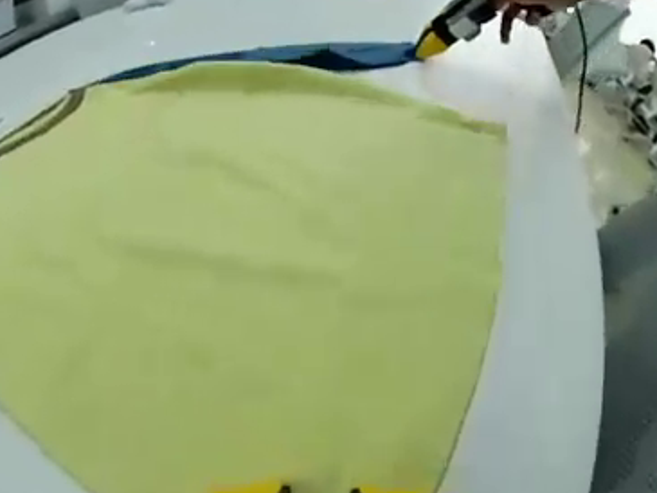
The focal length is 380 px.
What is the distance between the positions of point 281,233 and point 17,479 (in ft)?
0.560

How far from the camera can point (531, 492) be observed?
0.113 meters

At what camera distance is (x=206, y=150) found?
0.809 feet

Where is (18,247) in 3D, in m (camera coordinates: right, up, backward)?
(-0.180, 0.009, -0.171)

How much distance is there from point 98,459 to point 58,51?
29.71 inches

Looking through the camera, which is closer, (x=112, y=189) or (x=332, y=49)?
(x=112, y=189)

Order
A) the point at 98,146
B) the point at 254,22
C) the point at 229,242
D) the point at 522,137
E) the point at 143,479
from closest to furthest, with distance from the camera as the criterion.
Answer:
the point at 143,479 < the point at 229,242 < the point at 98,146 < the point at 522,137 < the point at 254,22

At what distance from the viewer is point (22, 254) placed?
0.169 metres

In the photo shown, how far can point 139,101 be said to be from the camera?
0.303 meters

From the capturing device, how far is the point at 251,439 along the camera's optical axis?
0.395 ft

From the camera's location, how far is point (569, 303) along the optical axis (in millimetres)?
186

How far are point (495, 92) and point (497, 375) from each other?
39.2 centimetres

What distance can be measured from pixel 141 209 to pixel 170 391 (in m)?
0.114

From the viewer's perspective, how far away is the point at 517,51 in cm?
69.6

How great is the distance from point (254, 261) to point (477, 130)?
0.247 meters

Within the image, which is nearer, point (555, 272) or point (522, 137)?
point (555, 272)

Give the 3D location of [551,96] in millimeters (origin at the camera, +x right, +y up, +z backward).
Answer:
(334, 243, -479)

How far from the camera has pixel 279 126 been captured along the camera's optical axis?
277 mm

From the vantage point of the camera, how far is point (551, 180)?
0.919 feet

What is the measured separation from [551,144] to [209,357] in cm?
36.9

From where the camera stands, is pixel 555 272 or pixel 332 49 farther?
pixel 332 49

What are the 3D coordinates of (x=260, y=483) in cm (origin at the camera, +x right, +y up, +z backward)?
(-2.3, -7.8, -10.8)

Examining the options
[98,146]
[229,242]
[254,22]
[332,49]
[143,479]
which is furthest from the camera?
[254,22]
